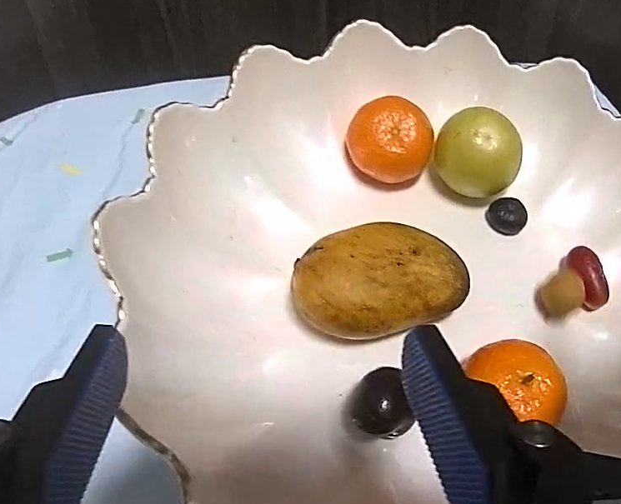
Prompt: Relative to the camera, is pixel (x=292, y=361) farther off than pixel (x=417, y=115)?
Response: No

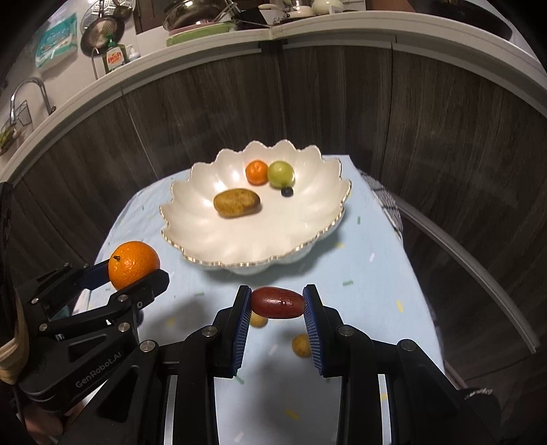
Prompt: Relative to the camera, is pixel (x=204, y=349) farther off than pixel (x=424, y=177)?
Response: No

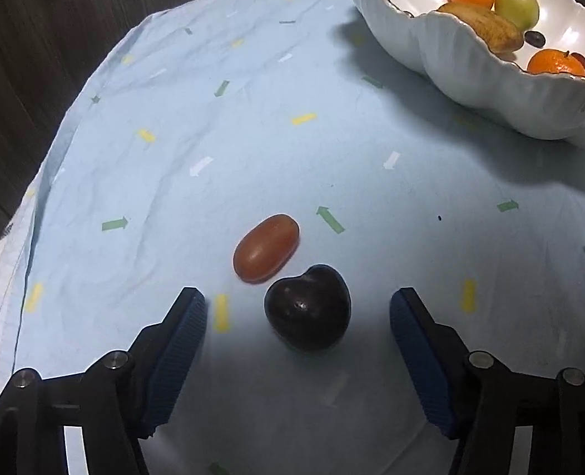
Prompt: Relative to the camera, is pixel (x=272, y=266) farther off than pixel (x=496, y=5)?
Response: No

